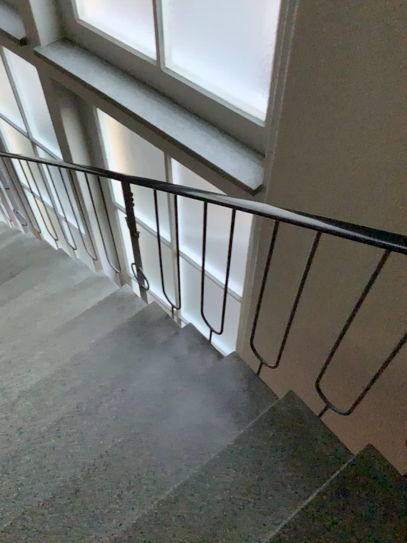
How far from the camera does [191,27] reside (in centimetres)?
189

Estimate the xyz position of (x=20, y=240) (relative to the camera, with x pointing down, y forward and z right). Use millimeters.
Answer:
(-285, 4237, -1646)

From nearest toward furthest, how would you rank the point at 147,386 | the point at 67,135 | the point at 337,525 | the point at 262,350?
the point at 337,525
the point at 147,386
the point at 262,350
the point at 67,135

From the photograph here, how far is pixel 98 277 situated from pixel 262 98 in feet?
6.12

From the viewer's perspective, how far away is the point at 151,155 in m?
2.84

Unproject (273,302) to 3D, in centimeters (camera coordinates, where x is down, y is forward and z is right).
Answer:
(14, 218, 32)

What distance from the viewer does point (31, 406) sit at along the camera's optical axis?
221cm

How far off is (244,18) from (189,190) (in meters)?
0.72

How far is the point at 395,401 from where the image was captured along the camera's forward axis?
195 centimetres

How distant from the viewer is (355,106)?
4.15 ft

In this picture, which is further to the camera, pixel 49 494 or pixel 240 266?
pixel 240 266

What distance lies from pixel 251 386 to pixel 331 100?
3.73 ft

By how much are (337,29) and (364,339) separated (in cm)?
116

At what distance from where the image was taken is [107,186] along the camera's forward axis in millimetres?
3145

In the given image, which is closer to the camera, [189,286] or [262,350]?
[262,350]

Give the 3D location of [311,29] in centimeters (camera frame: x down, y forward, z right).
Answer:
(-64, 124, 28)

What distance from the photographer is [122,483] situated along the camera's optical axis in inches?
66.8

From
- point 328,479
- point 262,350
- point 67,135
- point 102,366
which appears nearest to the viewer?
point 328,479

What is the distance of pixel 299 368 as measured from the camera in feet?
7.81

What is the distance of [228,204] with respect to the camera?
6.41 ft

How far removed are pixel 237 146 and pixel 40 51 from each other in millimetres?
1267

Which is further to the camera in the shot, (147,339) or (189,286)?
(189,286)

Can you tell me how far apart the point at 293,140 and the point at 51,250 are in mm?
2876
